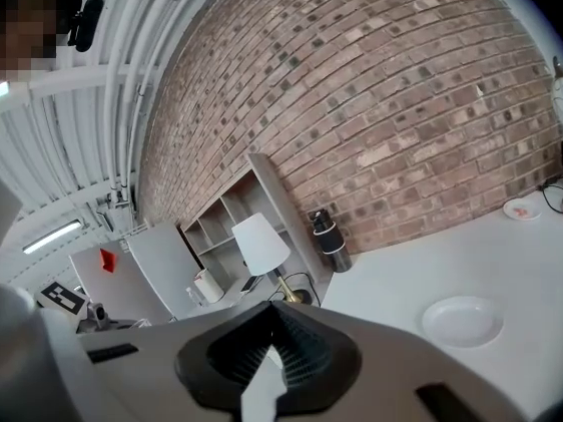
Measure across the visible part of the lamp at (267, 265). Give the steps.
Physical span ≈ 13.6 cm
Opposite edges: (250, 273), (288, 256)
Span in pixels = √((288 − 250)² + (273 − 256)²) = 42 px
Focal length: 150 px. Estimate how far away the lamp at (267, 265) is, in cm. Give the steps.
Distance = focal length × physical span / span in pixels = 150 × 13.6 / 42 = 48.6 cm
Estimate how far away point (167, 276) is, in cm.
122.4
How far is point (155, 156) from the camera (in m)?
1.255
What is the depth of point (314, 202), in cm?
62.3
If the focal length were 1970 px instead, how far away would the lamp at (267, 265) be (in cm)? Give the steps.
Distance = focal length × physical span / span in pixels = 1970 × 13.6 / 42 = 637.9 cm
